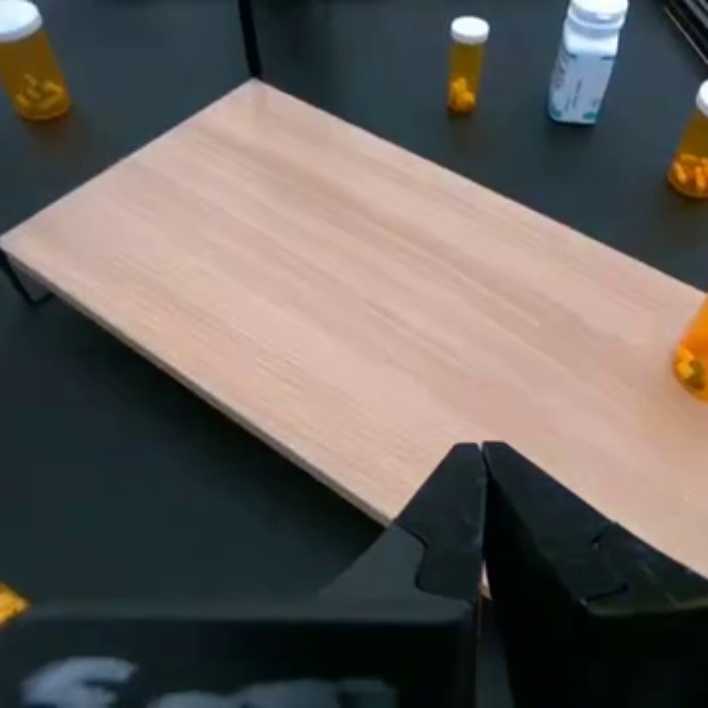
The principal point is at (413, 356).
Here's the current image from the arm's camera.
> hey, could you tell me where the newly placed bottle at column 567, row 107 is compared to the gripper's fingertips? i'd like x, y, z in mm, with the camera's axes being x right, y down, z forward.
(102, -208, 371)
